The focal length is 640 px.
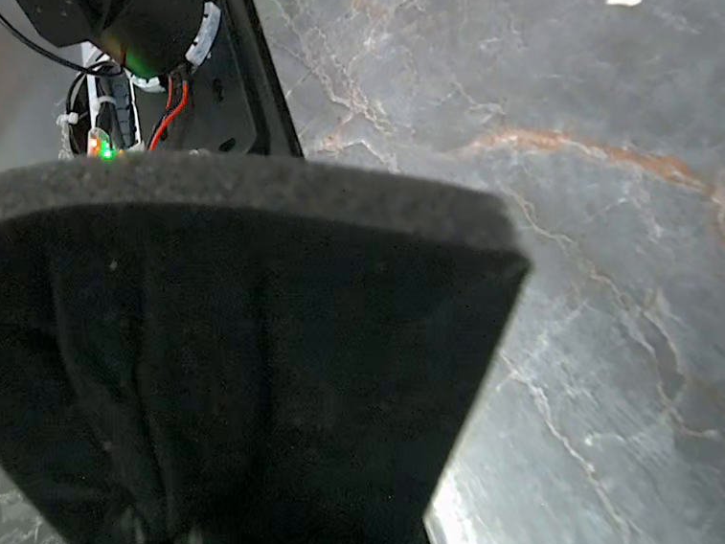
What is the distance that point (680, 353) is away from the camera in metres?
0.232

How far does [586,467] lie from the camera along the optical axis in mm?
235

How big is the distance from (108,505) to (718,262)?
0.203 meters

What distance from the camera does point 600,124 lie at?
258mm

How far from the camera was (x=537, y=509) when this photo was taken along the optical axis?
237mm

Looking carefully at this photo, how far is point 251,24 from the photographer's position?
0.348 meters

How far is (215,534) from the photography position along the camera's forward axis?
8.4 cm

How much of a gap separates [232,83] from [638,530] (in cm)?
23.1

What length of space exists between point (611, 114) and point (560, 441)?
4.14 inches

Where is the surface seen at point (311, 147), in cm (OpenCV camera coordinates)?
(-2.5, -5.5, 30.8)

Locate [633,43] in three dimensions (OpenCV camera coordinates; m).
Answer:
(0.092, -0.078, 0.260)

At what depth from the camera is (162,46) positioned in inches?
12.65

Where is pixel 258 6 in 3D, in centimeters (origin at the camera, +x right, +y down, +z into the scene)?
(-5.7, -13.9, 34.9)

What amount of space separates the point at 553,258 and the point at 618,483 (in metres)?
0.065

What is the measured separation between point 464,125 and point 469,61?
0.091 ft

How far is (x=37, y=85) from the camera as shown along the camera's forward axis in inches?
16.72

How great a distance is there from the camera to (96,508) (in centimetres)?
8.5
